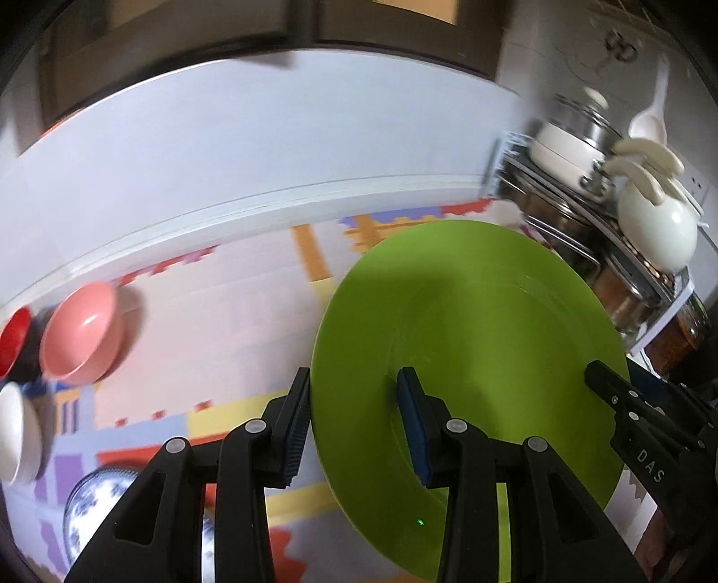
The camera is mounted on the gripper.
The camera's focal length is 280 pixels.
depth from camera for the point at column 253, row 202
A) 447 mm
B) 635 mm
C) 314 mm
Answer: C) 314 mm
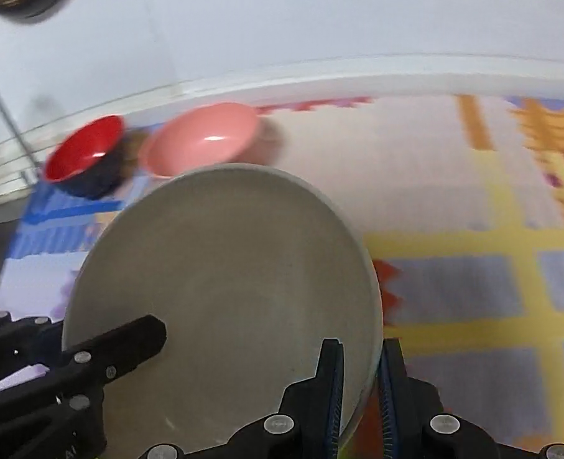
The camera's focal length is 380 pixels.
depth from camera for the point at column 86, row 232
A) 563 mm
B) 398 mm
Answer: B) 398 mm
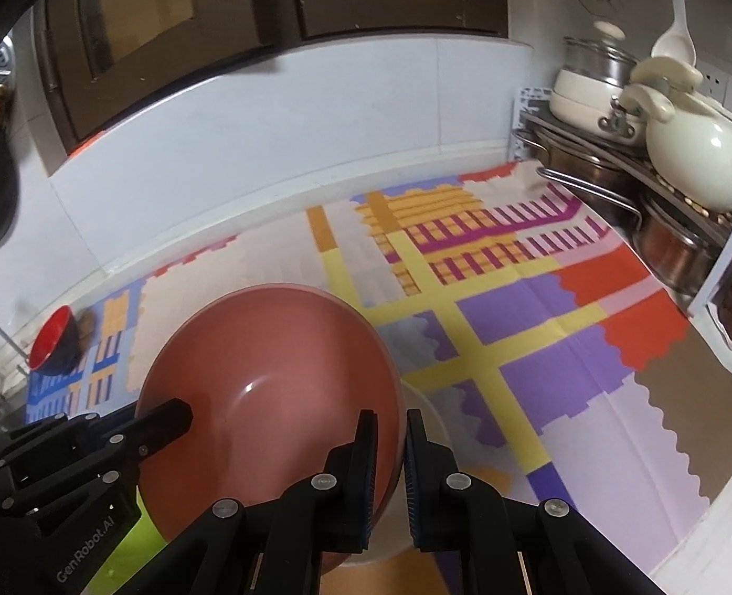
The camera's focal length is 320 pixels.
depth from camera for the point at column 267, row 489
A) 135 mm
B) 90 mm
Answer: A) 135 mm
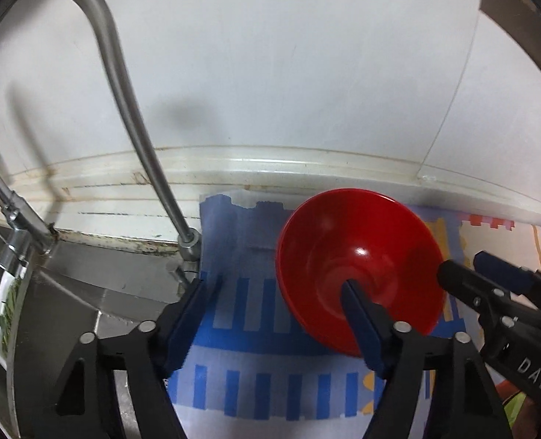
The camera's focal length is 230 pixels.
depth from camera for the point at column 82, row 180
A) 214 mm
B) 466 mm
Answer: A) 214 mm
